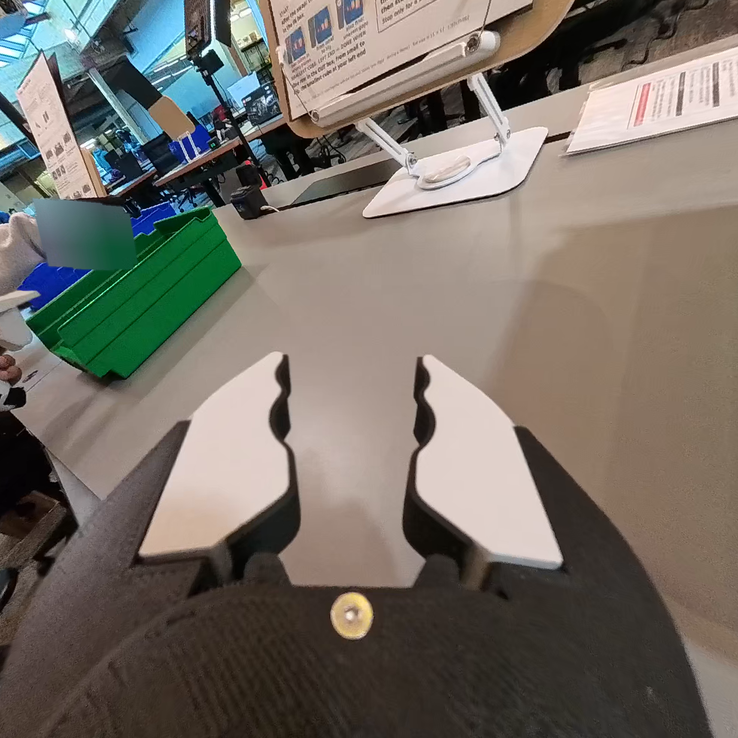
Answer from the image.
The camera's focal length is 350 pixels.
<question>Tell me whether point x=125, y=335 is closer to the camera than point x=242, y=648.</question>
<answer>No</answer>
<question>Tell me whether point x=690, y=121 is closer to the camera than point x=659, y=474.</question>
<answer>No</answer>
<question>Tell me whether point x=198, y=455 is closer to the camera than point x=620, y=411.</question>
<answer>Yes</answer>
